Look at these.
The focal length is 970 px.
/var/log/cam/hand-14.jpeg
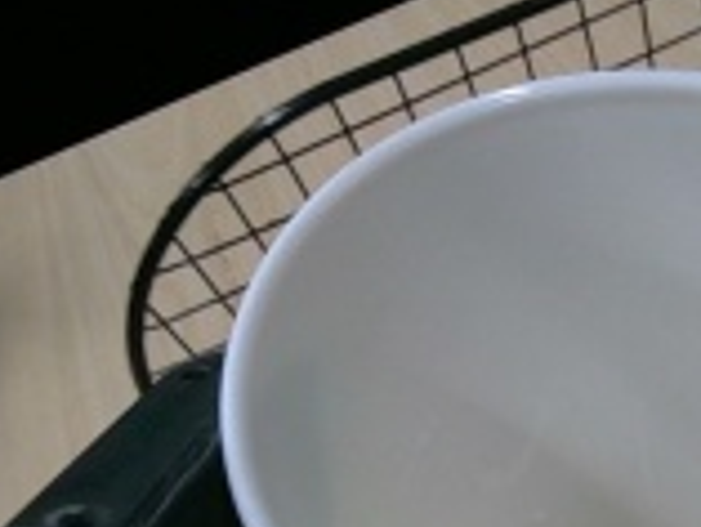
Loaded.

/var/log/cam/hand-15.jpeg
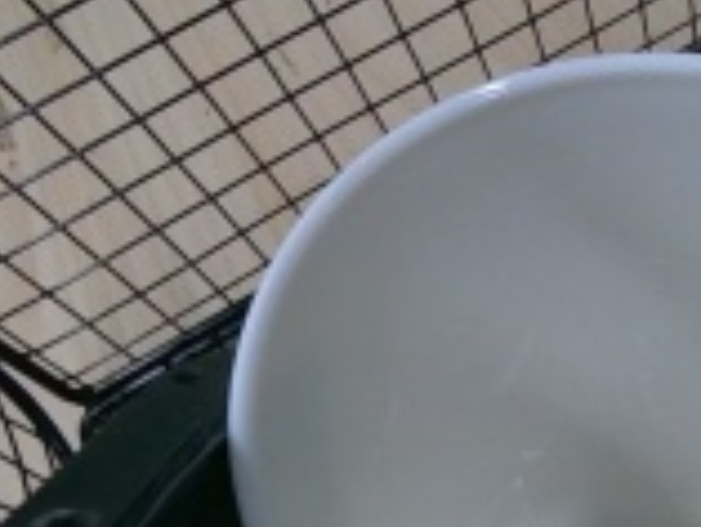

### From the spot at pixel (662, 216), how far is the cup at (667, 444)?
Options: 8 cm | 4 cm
4 cm

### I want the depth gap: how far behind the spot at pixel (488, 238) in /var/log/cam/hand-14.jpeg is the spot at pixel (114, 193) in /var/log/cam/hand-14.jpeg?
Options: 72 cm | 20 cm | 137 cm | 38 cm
38 cm

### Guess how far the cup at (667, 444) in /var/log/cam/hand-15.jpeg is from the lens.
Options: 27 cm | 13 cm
13 cm

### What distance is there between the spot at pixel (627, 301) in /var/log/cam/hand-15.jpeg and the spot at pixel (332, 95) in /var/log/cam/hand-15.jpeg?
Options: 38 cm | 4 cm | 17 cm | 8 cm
17 cm

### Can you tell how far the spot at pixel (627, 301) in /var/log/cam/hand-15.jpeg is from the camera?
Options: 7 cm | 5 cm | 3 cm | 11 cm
11 cm

